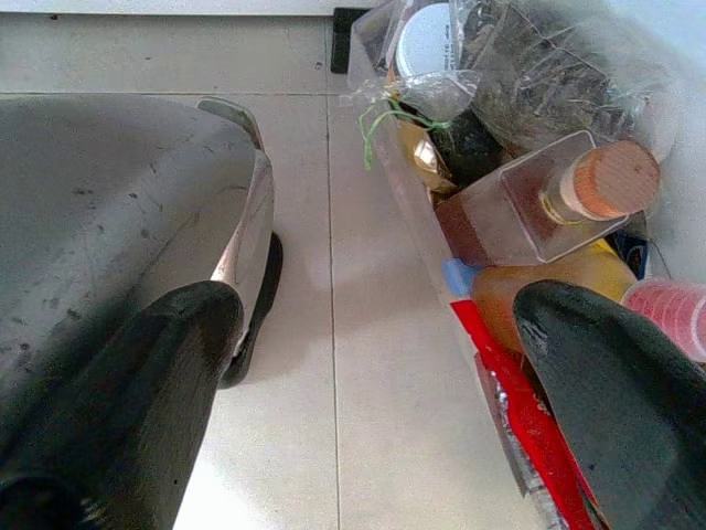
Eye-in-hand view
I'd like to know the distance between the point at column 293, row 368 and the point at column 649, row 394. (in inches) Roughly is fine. 21 inches
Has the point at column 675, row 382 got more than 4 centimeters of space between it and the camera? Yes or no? yes
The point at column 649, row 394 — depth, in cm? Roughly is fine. 6 centimeters
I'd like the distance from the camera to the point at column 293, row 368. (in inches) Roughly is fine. 22 inches
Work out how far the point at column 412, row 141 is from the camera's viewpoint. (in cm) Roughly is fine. 36 centimeters
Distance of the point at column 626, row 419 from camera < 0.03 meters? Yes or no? no
